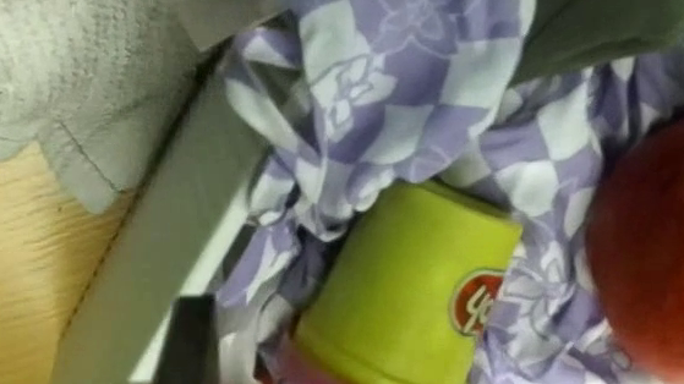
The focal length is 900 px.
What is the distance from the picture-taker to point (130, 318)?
0.24m

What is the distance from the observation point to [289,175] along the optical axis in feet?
0.63

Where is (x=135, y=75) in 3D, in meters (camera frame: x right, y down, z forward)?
(-0.068, -0.038, 0.296)

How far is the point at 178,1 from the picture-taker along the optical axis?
0.940ft

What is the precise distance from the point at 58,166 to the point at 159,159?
0.120 ft

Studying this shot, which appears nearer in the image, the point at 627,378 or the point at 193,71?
the point at 627,378

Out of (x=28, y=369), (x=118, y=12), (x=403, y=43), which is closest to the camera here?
(x=403, y=43)

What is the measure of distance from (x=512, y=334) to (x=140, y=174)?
0.16m

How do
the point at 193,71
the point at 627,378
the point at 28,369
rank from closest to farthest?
1. the point at 627,378
2. the point at 193,71
3. the point at 28,369

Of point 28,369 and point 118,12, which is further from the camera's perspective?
point 28,369

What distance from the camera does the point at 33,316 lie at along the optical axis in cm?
36.3

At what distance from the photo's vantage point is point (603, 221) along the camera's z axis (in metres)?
0.23

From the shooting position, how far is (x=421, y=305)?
0.685 ft

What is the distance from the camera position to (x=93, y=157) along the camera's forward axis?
0.32 meters

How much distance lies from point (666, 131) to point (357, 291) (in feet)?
0.29

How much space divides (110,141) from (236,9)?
0.07 m

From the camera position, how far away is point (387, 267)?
0.21m

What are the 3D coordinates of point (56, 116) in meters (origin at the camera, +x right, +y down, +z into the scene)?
(-0.093, -0.024, 0.290)

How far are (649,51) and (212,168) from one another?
0.358 ft

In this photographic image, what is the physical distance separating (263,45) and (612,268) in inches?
4.06

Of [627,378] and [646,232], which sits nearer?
[646,232]

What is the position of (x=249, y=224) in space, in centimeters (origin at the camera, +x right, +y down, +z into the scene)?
(-2.2, 0.8, 21.0)

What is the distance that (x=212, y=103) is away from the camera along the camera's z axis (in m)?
0.28
